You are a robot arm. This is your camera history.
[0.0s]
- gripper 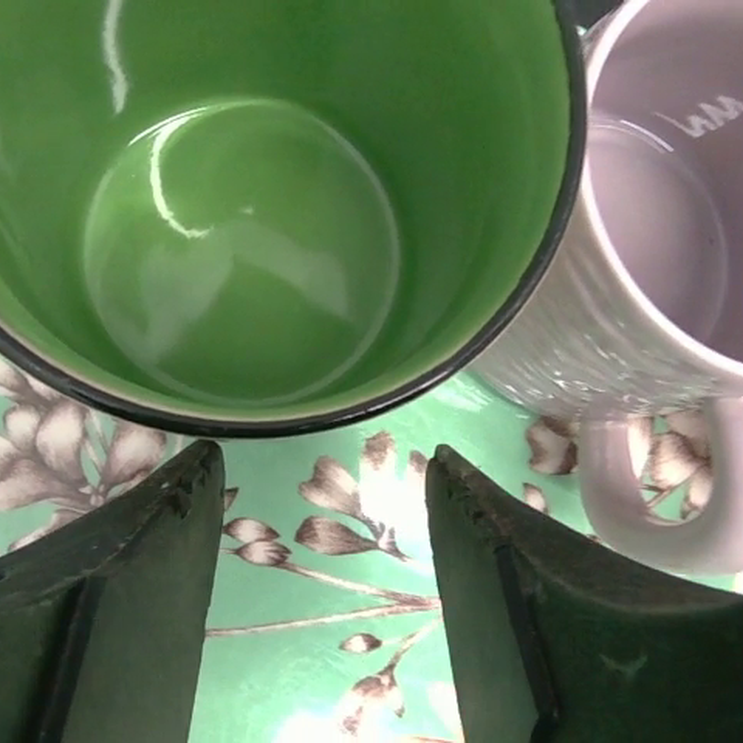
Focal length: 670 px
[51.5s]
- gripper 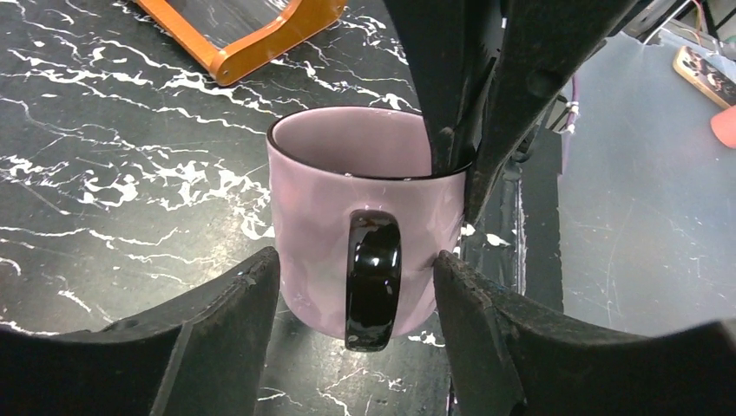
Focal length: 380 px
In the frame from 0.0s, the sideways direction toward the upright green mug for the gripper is left.
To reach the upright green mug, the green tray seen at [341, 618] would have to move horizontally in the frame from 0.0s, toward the left.
